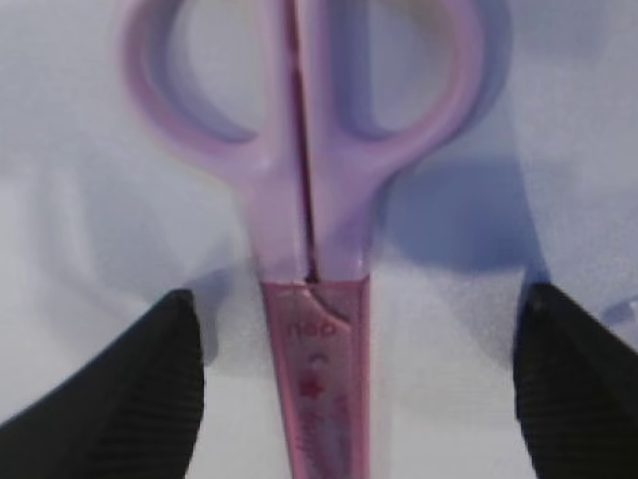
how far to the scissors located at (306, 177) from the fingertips 29 millimetres from the fingertips.
